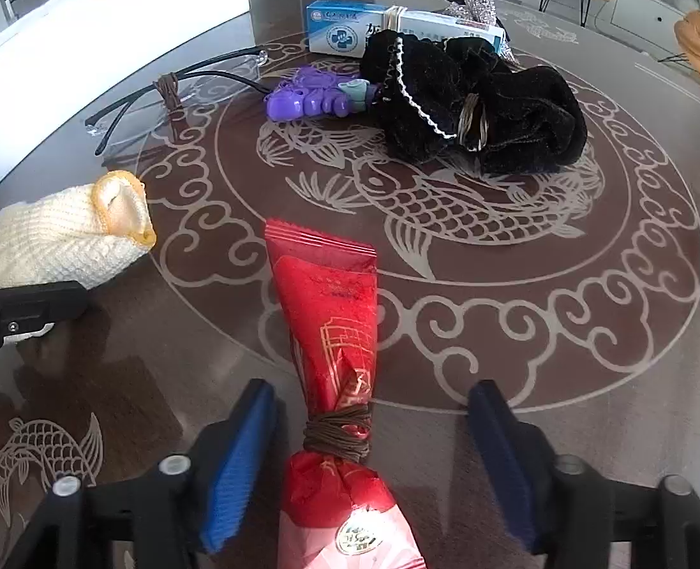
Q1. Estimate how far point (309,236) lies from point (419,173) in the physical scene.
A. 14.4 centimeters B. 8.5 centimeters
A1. B. 8.5 centimeters

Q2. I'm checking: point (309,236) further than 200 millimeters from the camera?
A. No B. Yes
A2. A. No

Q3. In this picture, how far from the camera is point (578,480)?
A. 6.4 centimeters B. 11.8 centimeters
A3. A. 6.4 centimeters

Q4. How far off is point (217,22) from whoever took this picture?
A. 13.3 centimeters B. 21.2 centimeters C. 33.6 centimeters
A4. C. 33.6 centimeters

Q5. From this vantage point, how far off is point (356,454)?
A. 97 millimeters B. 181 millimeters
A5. A. 97 millimeters

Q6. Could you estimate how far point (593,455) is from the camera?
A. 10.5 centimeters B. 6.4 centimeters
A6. A. 10.5 centimeters

